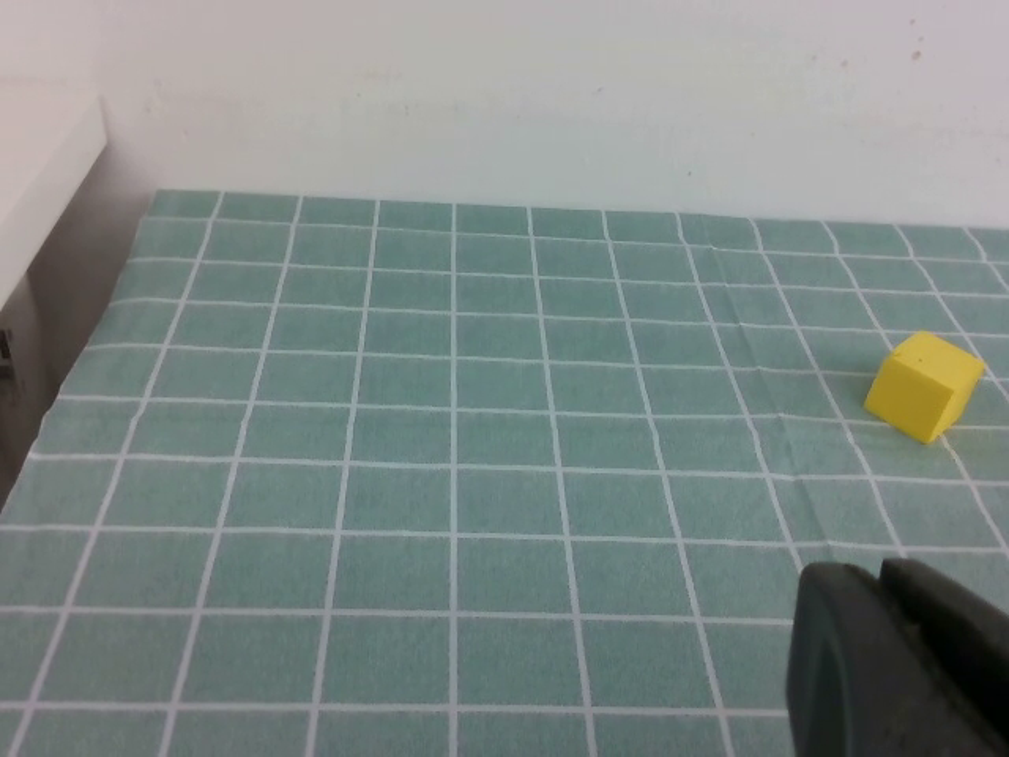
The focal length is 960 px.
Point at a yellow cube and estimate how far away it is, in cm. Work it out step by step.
Position in the image: (926, 379)
Opposite edges: (901, 429), (945, 342)
Size in pixels = √((945 - 901)² + (429 - 342)²) = 97 px
Actual size ≈ 4.8 cm
Depth = focal length · actual size / size in pixels = 960 · 4.8 / 97 = 47.5 cm
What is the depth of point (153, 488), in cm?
40.9
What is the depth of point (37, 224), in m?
0.48
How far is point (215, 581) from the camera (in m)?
0.37
